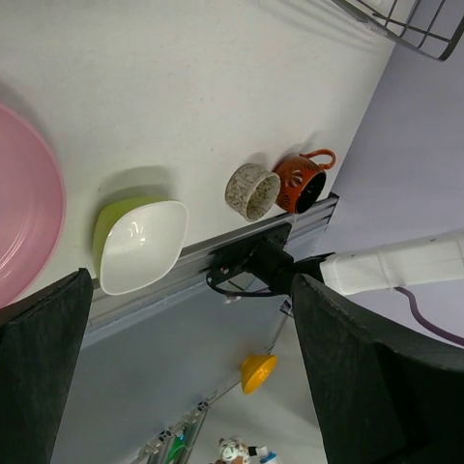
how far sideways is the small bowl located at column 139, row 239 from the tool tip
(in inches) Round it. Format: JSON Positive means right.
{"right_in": -3}
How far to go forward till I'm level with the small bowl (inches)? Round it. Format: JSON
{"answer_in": 7}
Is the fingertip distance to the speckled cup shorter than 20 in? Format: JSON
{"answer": true}
